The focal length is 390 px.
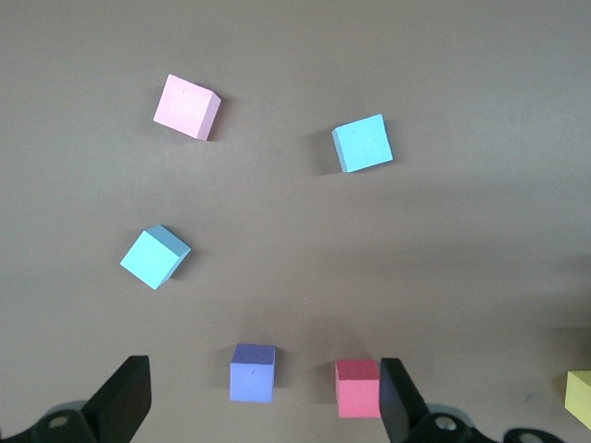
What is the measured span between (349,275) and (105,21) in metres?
0.501

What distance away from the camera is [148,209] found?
0.576m

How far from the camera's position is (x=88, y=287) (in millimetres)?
593

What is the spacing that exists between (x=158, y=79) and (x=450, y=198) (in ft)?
1.479

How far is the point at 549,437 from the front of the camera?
96mm

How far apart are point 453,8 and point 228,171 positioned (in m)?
0.380

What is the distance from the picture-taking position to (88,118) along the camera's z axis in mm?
559

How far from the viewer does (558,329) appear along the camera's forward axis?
1.948ft

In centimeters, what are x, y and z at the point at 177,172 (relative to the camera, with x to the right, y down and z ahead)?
(-17.2, -7.1, 56.8)

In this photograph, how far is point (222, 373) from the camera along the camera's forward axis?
60.9 centimetres

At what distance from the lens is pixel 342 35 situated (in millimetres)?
542

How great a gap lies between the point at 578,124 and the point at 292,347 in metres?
0.524

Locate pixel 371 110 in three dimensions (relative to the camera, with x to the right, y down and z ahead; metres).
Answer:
(0.106, -0.156, 0.554)

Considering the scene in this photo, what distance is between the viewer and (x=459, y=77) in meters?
0.546

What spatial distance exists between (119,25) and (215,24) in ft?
0.445

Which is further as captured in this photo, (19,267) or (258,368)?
(19,267)

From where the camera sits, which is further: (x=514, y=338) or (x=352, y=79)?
(x=514, y=338)

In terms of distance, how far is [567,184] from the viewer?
1.851 ft

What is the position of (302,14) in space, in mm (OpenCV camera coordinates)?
(9, -283, 539)

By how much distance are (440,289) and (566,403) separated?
10.87 inches

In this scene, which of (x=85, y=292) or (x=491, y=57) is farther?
(x=85, y=292)
